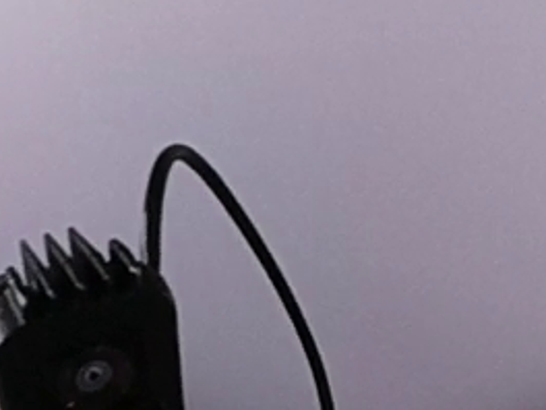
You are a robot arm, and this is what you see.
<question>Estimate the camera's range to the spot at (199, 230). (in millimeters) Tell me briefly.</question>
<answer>681 mm, roughly.</answer>
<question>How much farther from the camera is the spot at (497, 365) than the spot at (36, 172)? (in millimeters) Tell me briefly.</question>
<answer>144 mm.</answer>
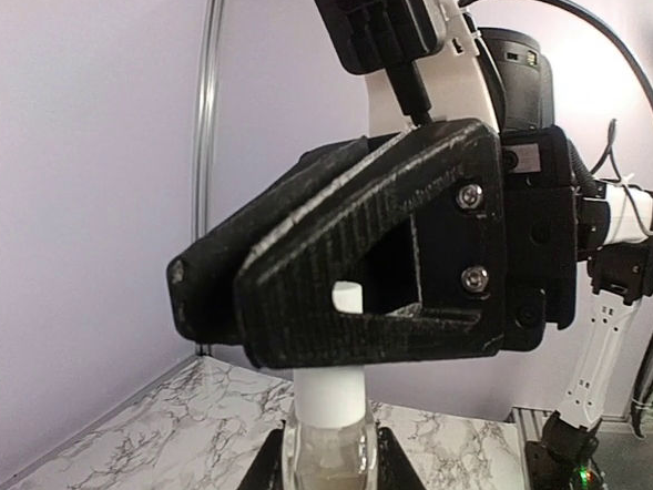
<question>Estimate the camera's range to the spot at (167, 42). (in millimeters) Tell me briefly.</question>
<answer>616 mm, roughly.</answer>
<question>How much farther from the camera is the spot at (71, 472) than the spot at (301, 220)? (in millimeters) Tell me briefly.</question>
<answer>338 mm.</answer>
